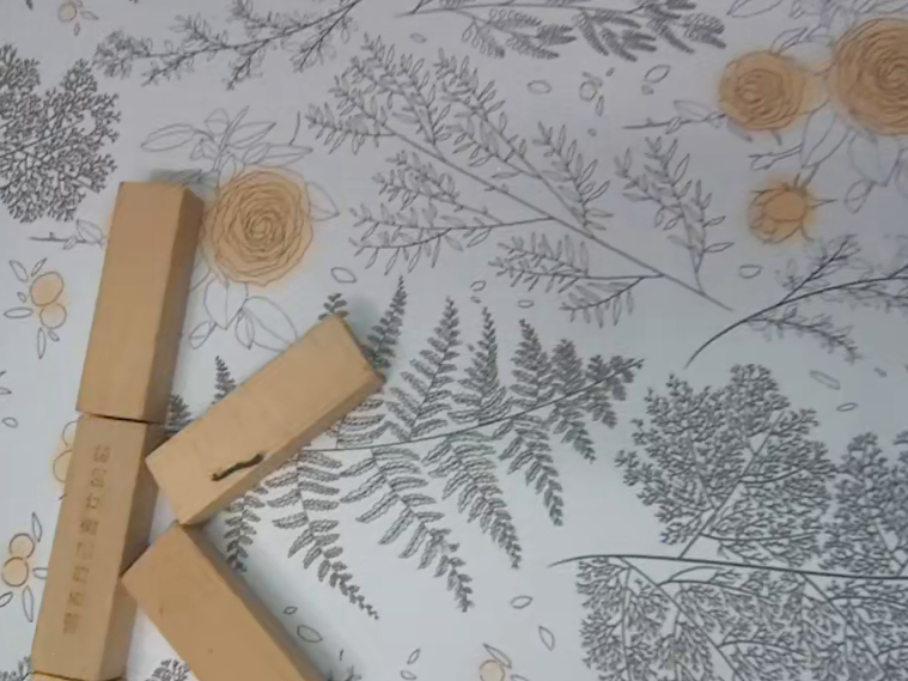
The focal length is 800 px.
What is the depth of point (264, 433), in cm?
25.4
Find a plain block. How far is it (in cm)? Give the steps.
Location: (254, 669)
Opposite edges: (195, 675), (272, 615)
Span in pixels = sqrt((272 - 195)^2 + (675 - 615)^2) = 98 px
Real span: about 2.9 cm
Distance from the camera = focal length * real span / span in pixels = 800 * 2.9 / 98 = 23.7 cm
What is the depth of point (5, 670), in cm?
26.7
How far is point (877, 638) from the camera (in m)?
0.233
